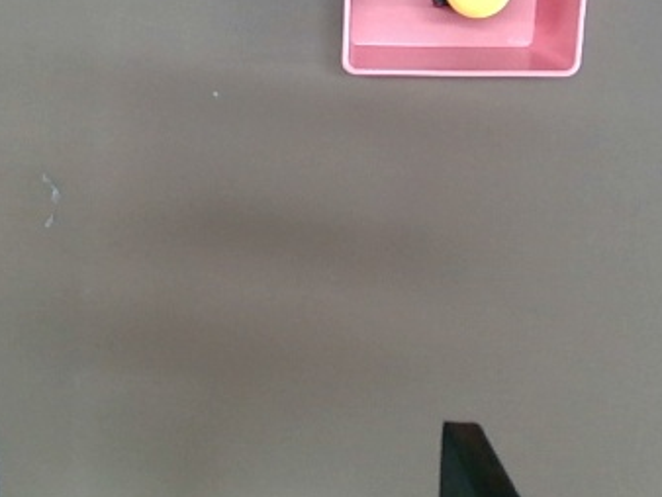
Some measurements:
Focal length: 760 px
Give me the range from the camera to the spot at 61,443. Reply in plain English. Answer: Along the camera's viewing axis, the spot at 61,443 is 62.6 cm out.
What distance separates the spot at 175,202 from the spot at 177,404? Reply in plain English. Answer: The vector from the spot at 175,202 to the spot at 177,404 has a length of 17.0 cm.
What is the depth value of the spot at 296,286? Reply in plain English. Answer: The camera is separated from the spot at 296,286 by 58.3 cm.
